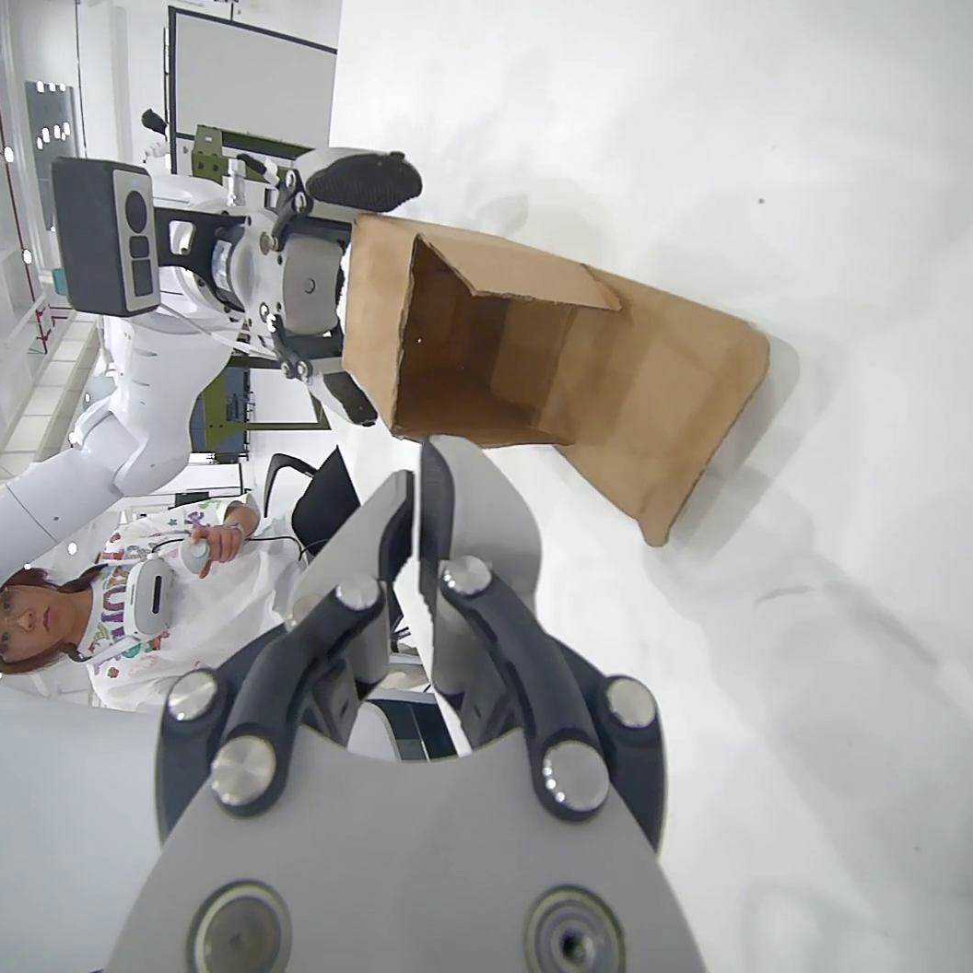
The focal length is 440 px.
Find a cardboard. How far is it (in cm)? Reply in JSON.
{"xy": [484, 339], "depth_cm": 24.2}
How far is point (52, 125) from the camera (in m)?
4.83
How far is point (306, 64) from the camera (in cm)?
120.7
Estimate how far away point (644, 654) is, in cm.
17.3
